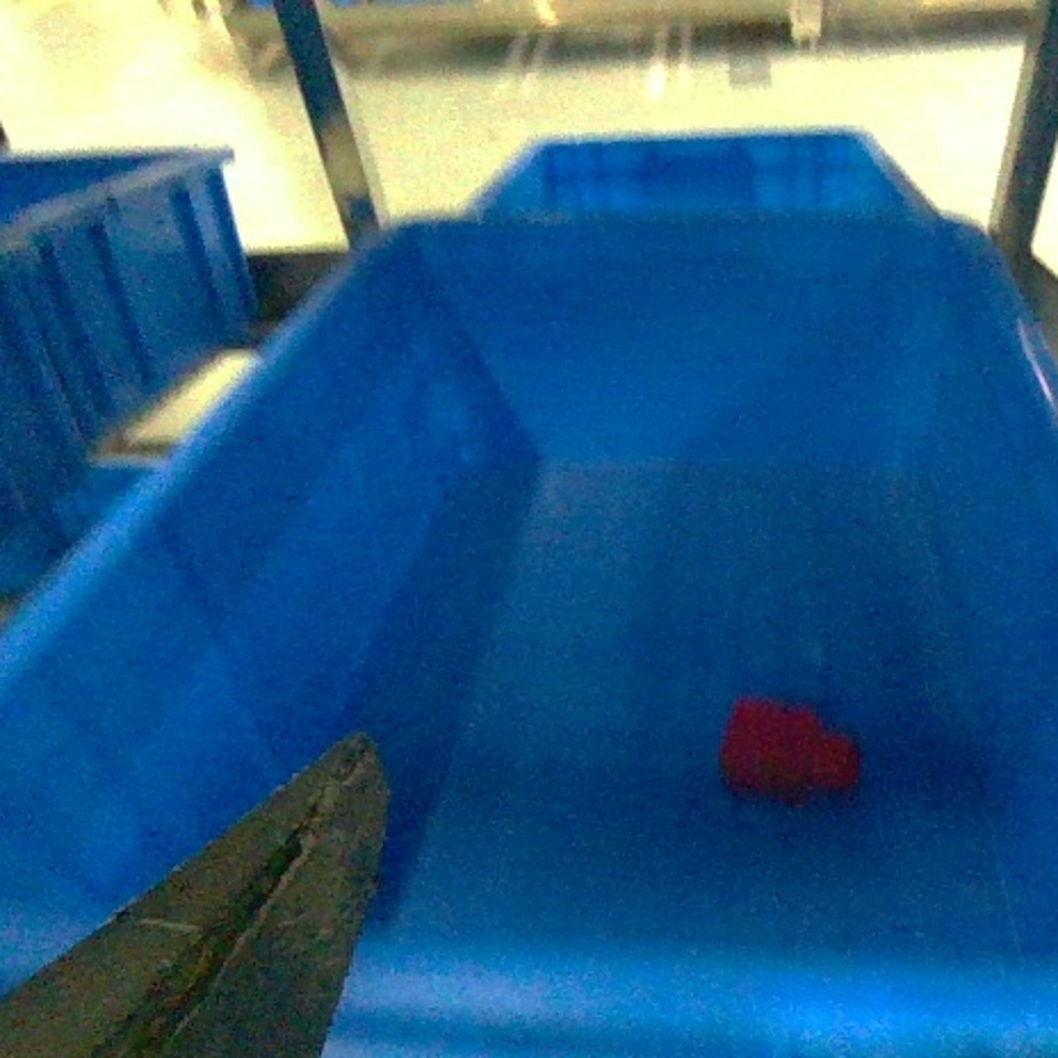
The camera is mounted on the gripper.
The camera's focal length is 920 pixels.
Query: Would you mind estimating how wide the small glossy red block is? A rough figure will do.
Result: Roughly 0.04 m
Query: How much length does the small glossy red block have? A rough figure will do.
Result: Roughly 0.06 m
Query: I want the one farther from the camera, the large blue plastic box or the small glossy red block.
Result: The small glossy red block
